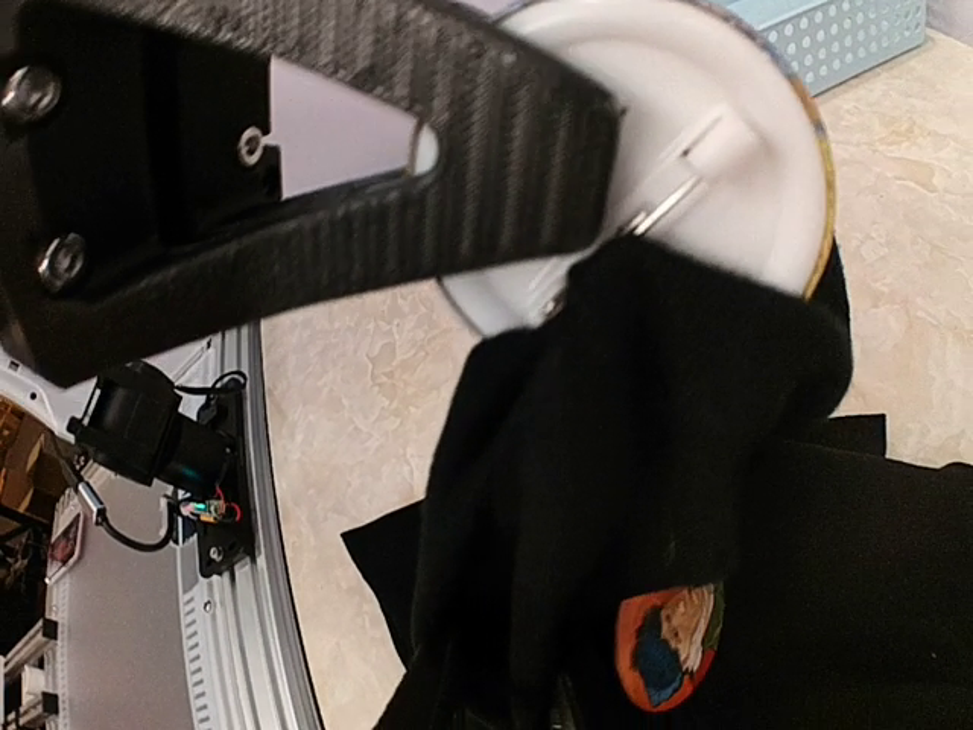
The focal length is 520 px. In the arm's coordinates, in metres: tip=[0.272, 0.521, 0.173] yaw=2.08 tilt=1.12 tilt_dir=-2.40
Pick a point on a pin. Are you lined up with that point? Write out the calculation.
Pin: at (669, 190)
Going straight down, the gripper lands at: (639, 657)
Offset right in the picture ≈ 0.050 m
Offset up in the picture ≈ 0.024 m
Picture right, in the arm's axes = (cos(yaw), sin(yaw)) = (cos(2.08), sin(2.08)) = (-0.487, 0.873)
Picture up, in the arm's axes = (-sin(yaw), cos(yaw)) = (-0.873, -0.487)
Move = offset right · picture right + offset up · picture up = 0.050 · (-0.487, 0.873) + 0.024 · (-0.873, -0.487) = (-0.045, 0.032) m
Target = tip + move = (0.272, 0.521) + (-0.045, 0.032) = (0.227, 0.553) m
Distance to move = √((-0.045)² + 0.032²) = 0.055 m
Lined up (within 0.02 m)? 0.055 ≥ 0.02, so no
